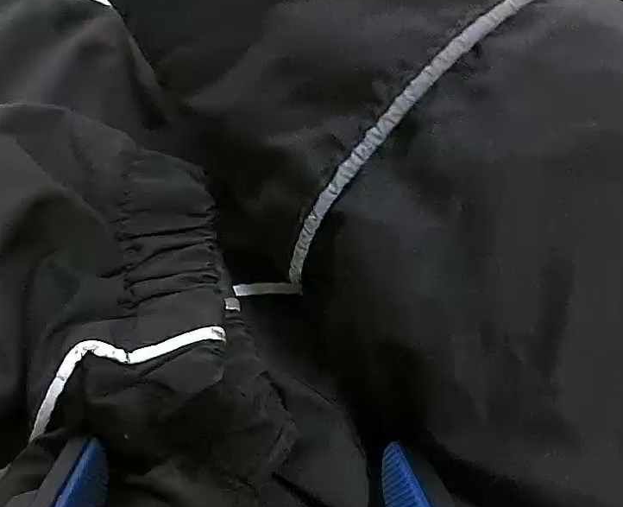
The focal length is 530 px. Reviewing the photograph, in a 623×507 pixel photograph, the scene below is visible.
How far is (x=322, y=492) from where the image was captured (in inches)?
4.27

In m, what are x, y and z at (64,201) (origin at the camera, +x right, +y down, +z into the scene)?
(-0.056, -0.013, 0.111)

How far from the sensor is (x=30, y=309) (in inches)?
4.13

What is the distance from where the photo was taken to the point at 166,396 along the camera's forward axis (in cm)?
9.5

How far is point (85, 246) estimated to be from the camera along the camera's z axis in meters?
0.11

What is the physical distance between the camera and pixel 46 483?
0.263ft

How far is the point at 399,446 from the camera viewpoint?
10.6 cm

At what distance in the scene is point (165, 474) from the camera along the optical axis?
9.9 centimetres

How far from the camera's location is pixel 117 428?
3.75 inches

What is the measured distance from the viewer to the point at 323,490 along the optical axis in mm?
109
